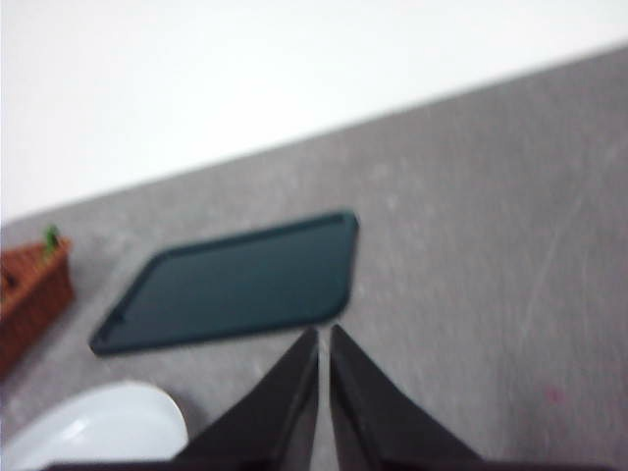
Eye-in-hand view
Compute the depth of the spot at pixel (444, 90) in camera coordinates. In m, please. Estimated at 0.676 m.
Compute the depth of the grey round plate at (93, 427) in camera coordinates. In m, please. Estimated at 0.345 m.
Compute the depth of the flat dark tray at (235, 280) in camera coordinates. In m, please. Estimated at 0.453 m.
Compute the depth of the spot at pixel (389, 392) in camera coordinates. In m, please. Estimated at 0.086 m.
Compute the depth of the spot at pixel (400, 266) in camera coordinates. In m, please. Estimated at 0.389 m.
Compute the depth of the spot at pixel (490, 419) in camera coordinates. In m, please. Estimated at 0.253 m.
